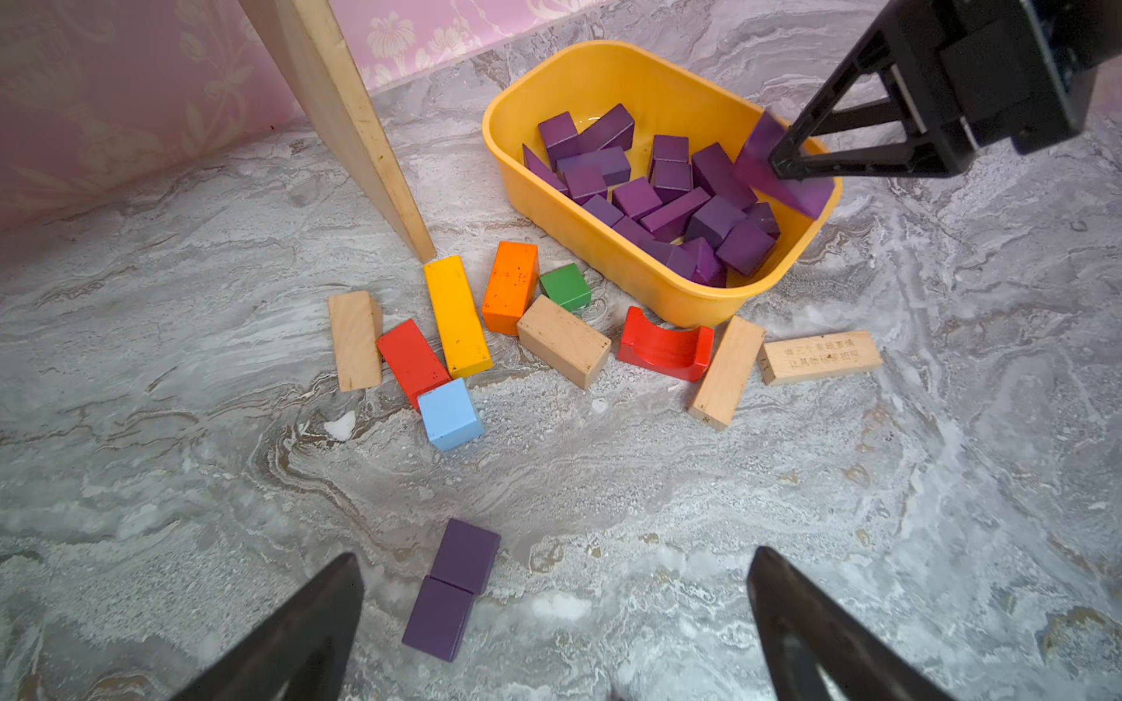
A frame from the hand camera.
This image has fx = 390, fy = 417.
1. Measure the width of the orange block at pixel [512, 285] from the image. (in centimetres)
Roughly 3.3 cm.
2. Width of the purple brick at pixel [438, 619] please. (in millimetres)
Approximately 30 mm.
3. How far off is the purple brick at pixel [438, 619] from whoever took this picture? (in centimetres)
It's roughly 20.9 cm from the lens.
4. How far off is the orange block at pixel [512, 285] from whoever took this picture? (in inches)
Close to 11.0 in.
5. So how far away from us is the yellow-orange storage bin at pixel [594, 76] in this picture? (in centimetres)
35.3 cm from the camera.
